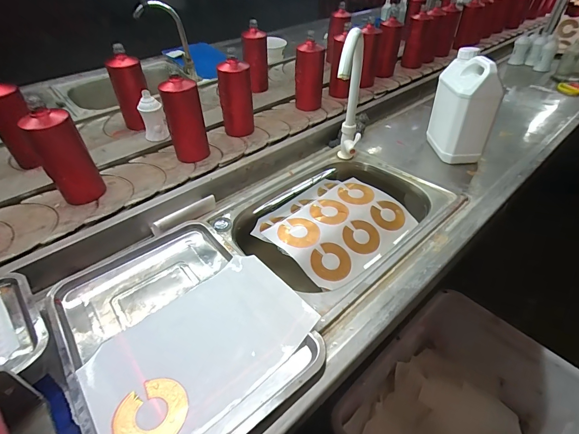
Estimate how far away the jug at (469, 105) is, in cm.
78.6
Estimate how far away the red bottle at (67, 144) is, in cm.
65.1
